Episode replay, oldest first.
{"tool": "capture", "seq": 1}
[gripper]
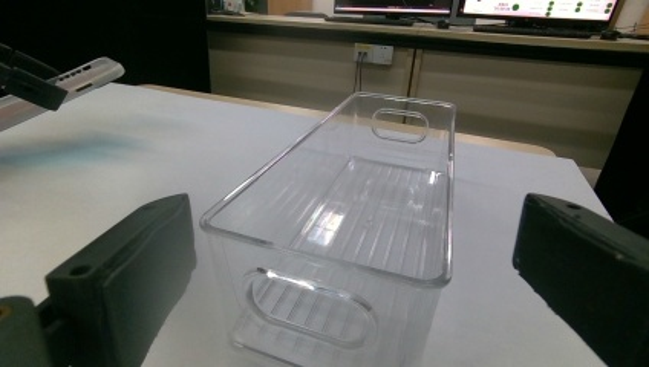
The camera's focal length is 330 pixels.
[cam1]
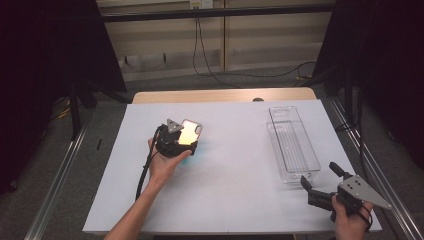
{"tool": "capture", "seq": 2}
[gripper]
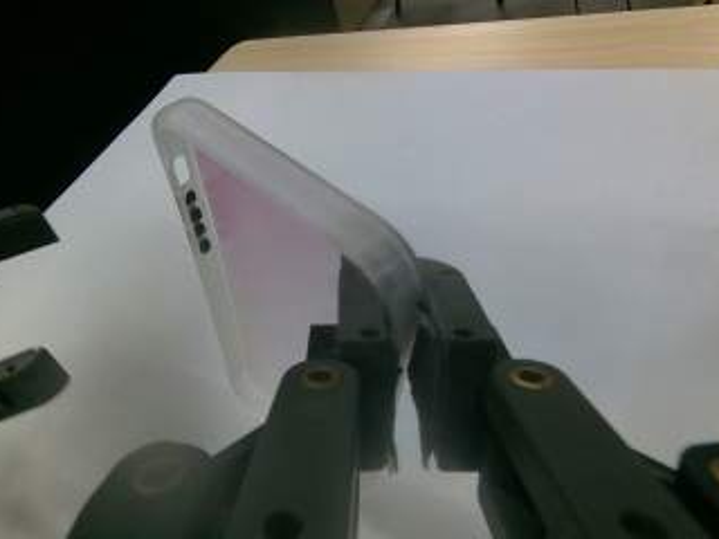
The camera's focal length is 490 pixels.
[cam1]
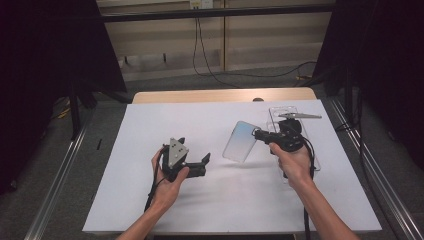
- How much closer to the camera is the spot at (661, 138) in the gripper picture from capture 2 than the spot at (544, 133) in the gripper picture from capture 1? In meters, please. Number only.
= 1.13
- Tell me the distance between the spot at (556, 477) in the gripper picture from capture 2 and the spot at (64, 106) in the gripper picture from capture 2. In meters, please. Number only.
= 1.00
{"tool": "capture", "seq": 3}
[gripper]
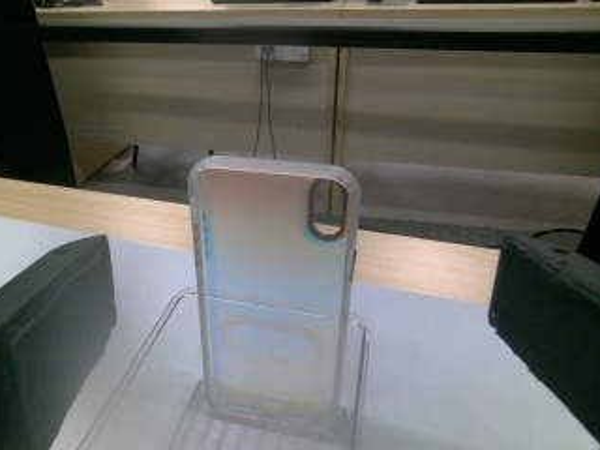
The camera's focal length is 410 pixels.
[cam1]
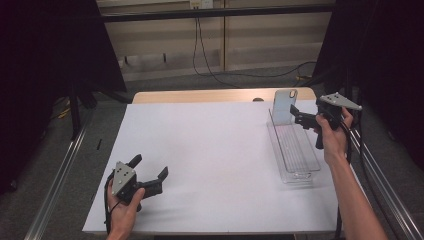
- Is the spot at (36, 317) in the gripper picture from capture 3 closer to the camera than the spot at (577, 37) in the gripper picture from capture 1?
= Yep
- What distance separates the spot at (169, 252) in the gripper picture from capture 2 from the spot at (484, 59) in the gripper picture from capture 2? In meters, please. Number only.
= 0.30
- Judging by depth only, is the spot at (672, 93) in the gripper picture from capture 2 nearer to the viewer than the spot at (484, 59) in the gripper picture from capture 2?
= Yep
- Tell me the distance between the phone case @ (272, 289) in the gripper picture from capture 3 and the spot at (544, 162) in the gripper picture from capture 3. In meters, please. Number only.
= 1.44
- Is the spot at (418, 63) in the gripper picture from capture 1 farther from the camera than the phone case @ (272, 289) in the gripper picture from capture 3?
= Yep
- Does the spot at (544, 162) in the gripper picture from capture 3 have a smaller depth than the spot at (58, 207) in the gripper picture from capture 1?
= Nope
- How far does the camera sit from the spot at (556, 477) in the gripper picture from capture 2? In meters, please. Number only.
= 0.05
